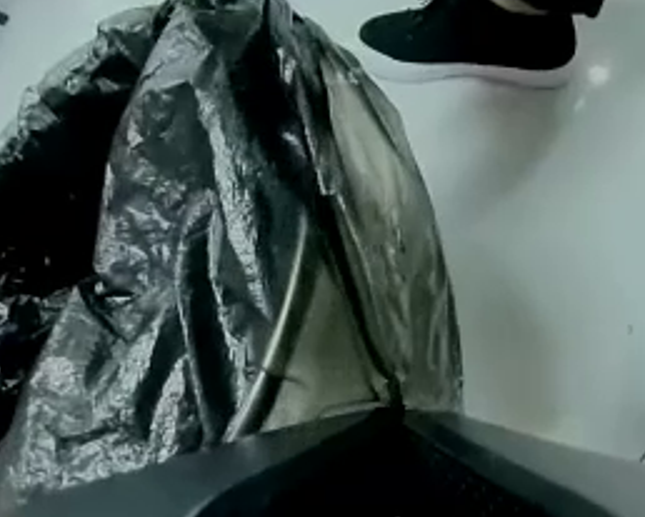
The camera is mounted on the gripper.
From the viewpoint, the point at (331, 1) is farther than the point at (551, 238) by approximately 22 cm.
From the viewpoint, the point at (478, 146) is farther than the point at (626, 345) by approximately 11 cm.
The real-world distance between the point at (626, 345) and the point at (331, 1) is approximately 66 cm.
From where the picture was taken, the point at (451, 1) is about 36 cm away.
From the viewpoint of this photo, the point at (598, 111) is 35 cm away.
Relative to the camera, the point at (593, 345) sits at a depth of 30 cm.
